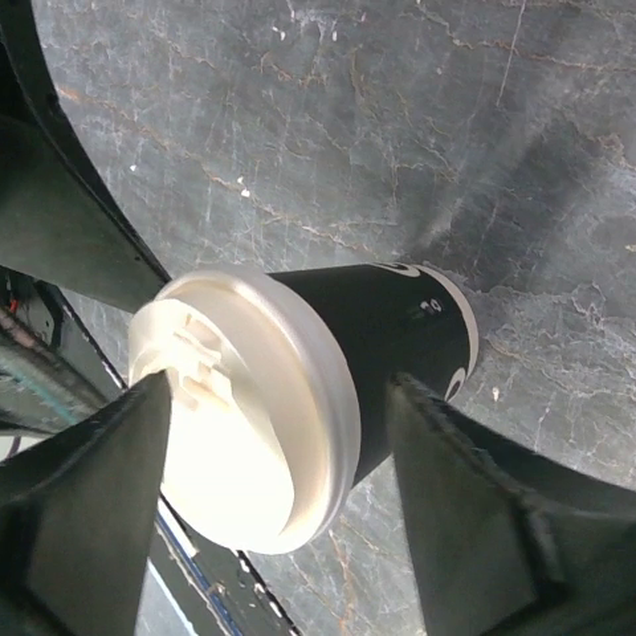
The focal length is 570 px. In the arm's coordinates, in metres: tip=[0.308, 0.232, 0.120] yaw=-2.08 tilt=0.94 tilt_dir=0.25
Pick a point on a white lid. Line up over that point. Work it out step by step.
White lid: at (264, 423)
Going straight down, the gripper lands at: (277, 384)
Offset right in the image: about 0.004 m
Offset up in the image: about -0.007 m
Image right, in the arm's axes = (cos(yaw), sin(yaw)) = (cos(-2.08), sin(-2.08)) = (-0.487, -0.873)
Image up, in the arm's axes = (-sin(yaw), cos(yaw)) = (0.873, -0.487)
Move = offset right * image right + offset up * image up = 0.004 * (-0.487, -0.873) + (-0.007) * (0.873, -0.487) = (-0.008, 0.000) m
New position = tip + move = (0.308, 0.232) + (-0.008, 0.000) = (0.300, 0.232) m
Length of the move = sqrt((-0.008)^2 + 0.000^2) = 0.008 m
Lined up already (within 0.02 m)? 0.008 < 0.02, so yes
